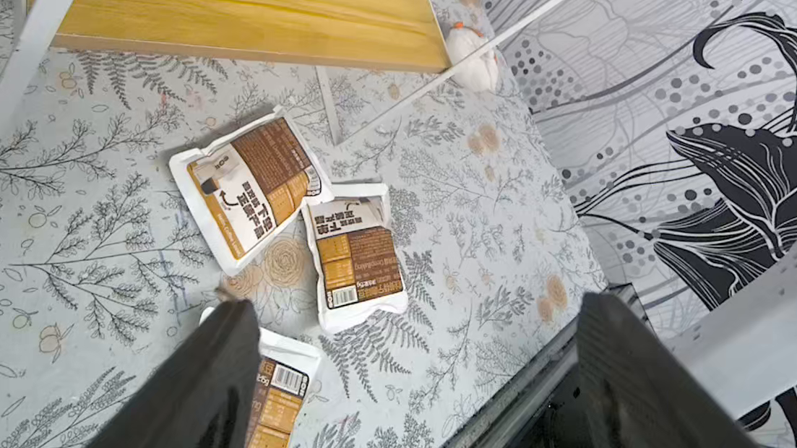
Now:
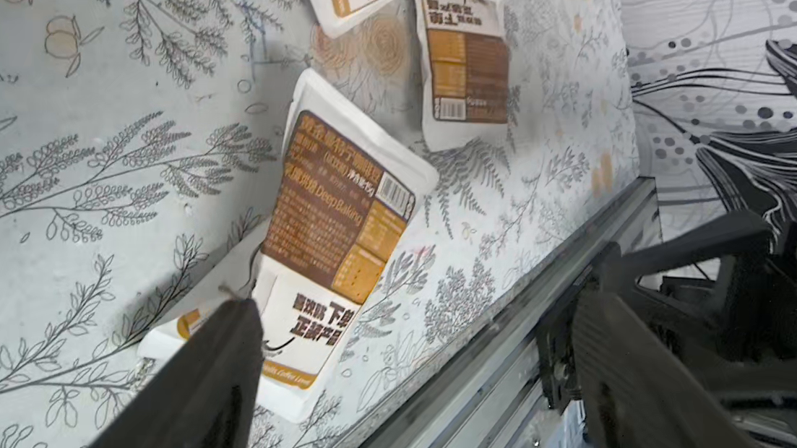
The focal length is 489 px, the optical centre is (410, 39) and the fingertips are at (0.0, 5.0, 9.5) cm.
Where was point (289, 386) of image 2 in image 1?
out of view
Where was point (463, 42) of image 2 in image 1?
[346, 241]
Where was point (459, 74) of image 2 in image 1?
[346, 267]
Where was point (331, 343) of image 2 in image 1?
out of view
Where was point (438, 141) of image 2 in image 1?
[337, 324]
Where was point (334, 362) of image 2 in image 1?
out of view
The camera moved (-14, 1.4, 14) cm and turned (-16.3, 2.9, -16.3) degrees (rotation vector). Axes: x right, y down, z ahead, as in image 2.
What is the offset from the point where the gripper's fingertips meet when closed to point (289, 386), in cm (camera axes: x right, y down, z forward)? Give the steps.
Match in image 1: out of view, so can't triangulate
Depth ≈ 21.1 cm
Right of the camera ≈ -5.3 cm
Down from the camera ≈ 14.0 cm
From the fingertips = (right, down, depth) - fingertips = (-5.3, 14.0, 21.1) - (0.0, 5.0, 9.5) = (-5.3, 9.0, 11.6) cm
Between the fingers? no
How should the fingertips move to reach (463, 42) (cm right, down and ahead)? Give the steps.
Match in image 1: (346, 241)
Lens distortion: small
Corrected for the turn = (346, 241) rotated by (16.3, -2.9, 16.3) degrees = (294, 67)
Shift in x = 294 - 463 = -169 px
Pixels from centre = 294 - 410 = -116 px
Depth = (focal length * move right - pixels from centre * move ahead) / shift = (489 * (-14) - (-116) * 14) / (-169) = (-6846 - (-1624)) / (-169) = -5222 / (-169) = 30.9 cm
Right of the camera = (x - centre x) * depth / focal length = (463 - 410) * 30.9 / 489 = 3.3 cm
Down from the camera = (y - centre y) * depth / focal length = (42 - 39) * 30.9 / 489 = 0.2 cm
From the fingertips = (right, down, depth) - fingertips = (3.3, 0.2, 30.9) - (0.0, 5.0, 9.5) = (3.3, -4.8, 21.4) cm
Between the fingers? no
